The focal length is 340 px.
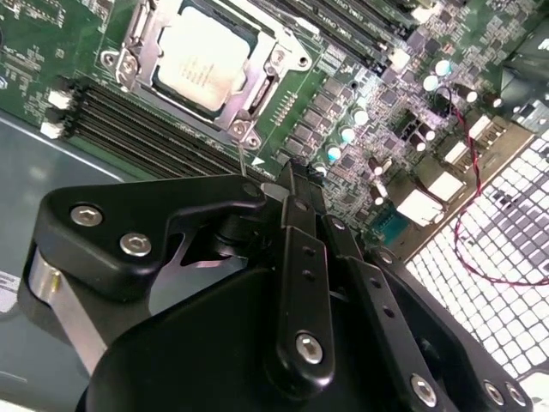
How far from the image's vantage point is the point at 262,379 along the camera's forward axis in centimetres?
6.0

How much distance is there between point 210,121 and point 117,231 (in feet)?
0.458

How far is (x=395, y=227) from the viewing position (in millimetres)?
231

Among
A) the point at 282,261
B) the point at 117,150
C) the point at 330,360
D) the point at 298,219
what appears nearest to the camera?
the point at 330,360

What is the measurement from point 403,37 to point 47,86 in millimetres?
201

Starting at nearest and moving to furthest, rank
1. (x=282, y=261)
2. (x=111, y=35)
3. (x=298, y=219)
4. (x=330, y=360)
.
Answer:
(x=330, y=360), (x=282, y=261), (x=298, y=219), (x=111, y=35)

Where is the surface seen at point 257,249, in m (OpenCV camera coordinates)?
(-0.005, 0.015, 0.112)

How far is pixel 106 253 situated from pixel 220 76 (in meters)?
0.144

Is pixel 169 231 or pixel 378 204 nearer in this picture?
pixel 169 231

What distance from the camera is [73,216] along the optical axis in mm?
70

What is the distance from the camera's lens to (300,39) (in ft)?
0.598

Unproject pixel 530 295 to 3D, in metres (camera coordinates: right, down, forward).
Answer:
(0.105, 0.037, 0.137)

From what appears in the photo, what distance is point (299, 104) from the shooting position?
0.200 metres

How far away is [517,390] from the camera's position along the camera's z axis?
0.080 metres

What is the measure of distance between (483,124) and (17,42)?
264 millimetres

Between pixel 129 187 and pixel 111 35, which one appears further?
pixel 111 35

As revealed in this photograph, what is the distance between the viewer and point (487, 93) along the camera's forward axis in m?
0.192

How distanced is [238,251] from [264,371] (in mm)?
51

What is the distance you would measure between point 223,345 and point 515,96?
0.691 ft

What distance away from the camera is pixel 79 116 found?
0.201 m

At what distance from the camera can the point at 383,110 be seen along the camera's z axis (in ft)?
0.659

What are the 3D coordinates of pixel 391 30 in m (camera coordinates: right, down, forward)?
(0.061, -0.089, 0.173)
